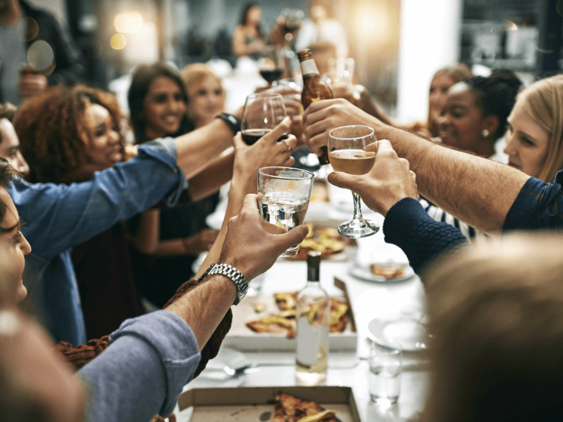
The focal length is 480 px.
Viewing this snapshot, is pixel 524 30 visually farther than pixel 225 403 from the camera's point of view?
Yes

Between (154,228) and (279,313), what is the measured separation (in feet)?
3.09

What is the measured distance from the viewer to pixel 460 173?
1091mm

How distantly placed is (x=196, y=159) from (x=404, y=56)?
19.8 ft

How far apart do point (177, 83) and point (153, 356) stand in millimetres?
2573

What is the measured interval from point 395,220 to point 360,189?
0.10 meters

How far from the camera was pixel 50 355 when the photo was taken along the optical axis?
479mm

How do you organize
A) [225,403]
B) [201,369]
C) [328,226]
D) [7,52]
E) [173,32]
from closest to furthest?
[201,369] → [225,403] → [328,226] → [7,52] → [173,32]

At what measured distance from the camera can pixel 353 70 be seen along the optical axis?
3458 mm

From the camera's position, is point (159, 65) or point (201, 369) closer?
point (201, 369)

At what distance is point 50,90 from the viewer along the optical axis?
84.5 inches

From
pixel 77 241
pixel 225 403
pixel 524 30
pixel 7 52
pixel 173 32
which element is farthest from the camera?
pixel 173 32

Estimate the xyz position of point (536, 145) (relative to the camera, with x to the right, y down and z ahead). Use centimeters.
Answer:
(89, -23, 166)

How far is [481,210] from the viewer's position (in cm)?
105

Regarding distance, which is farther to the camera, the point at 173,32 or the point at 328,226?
the point at 173,32

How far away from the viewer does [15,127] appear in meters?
1.95

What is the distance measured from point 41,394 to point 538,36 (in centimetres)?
492

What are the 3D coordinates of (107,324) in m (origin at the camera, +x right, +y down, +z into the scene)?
(-0.64, 0.41, 1.76)

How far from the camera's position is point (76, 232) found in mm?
1458

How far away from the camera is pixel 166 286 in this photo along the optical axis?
2.43 meters

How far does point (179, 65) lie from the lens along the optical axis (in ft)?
33.0

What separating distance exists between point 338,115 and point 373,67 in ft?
30.5

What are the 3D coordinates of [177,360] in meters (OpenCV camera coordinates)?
(-0.15, 0.21, 0.68)
